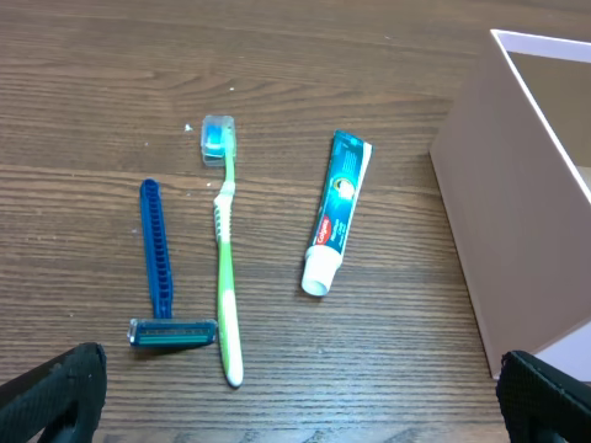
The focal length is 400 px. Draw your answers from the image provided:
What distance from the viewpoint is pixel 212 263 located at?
237mm

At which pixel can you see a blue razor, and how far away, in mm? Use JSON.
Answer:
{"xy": [159, 271], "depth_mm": 220}

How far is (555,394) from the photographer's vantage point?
0.07 m

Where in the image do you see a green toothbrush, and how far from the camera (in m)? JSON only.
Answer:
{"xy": [227, 271], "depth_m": 0.229}

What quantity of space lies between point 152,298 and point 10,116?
19.1 centimetres

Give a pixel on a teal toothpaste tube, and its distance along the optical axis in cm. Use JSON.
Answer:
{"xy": [337, 209], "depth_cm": 25.0}

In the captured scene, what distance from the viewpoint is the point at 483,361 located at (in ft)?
0.72

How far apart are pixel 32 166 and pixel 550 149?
0.30 m

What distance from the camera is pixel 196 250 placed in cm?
24.1

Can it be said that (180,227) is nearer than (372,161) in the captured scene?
Yes

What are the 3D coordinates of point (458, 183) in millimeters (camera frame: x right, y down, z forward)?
(112, -26, 271)

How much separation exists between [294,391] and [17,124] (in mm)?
265

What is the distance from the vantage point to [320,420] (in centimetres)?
19.1

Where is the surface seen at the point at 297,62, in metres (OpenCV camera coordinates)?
(0.002, -0.153, 0.384)

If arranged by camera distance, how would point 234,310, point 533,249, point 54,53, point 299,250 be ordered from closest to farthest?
1. point 533,249
2. point 234,310
3. point 299,250
4. point 54,53

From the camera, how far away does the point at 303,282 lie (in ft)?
0.73

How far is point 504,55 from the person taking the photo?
22.9 centimetres

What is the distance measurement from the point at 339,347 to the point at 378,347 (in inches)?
0.87

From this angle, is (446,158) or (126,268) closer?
(126,268)

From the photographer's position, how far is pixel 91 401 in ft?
0.30
